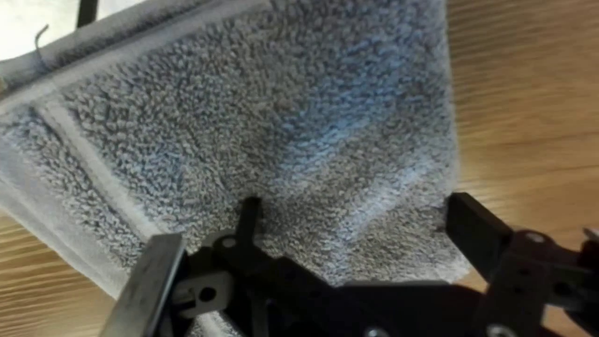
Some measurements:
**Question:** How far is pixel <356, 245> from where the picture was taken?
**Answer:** 17.2 cm.

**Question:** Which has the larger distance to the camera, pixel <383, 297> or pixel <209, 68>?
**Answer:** Pixel <209, 68>.

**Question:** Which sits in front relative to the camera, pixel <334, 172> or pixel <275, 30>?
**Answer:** Pixel <275, 30>.

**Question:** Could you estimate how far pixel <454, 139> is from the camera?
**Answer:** 15.0 cm.

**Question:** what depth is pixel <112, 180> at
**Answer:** 14.3 cm.

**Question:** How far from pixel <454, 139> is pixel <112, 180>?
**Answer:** 14.7 cm.

